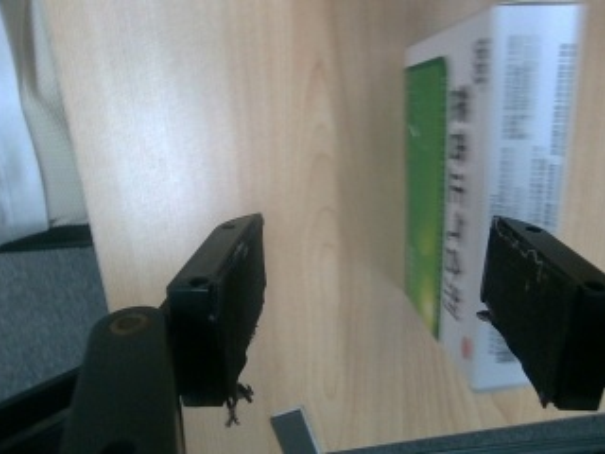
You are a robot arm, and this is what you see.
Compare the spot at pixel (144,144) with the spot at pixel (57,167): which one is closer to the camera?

spot at pixel (144,144)

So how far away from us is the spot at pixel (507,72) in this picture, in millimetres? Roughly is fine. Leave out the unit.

125

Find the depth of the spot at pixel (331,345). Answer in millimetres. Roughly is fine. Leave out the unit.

256

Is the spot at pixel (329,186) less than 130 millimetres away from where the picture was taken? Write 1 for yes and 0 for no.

0

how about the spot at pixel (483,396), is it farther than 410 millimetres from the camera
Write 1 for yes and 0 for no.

0

